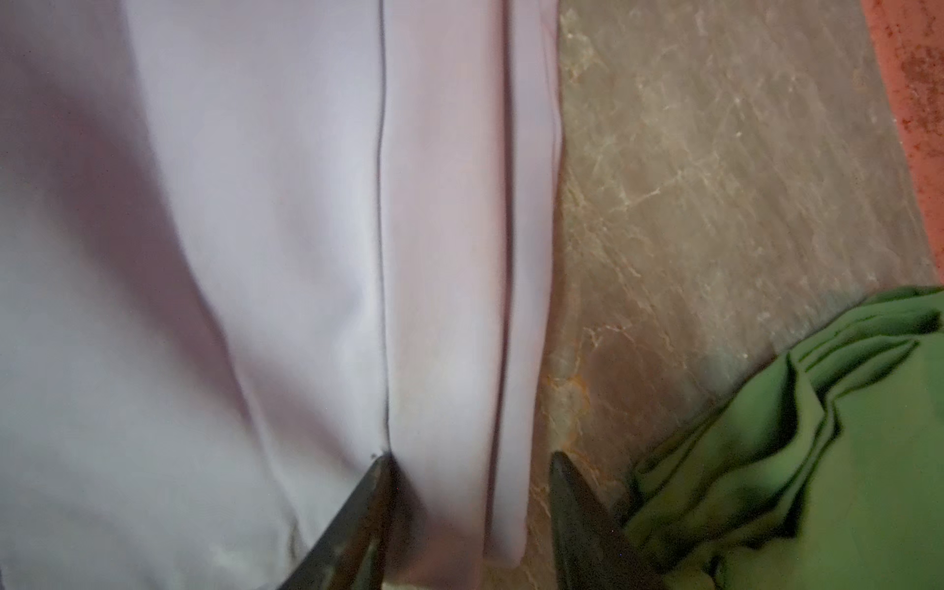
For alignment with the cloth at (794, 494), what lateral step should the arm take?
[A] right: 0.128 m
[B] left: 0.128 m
A
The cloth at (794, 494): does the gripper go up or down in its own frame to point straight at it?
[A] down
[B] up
A
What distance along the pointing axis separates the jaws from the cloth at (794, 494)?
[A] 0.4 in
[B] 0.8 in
B
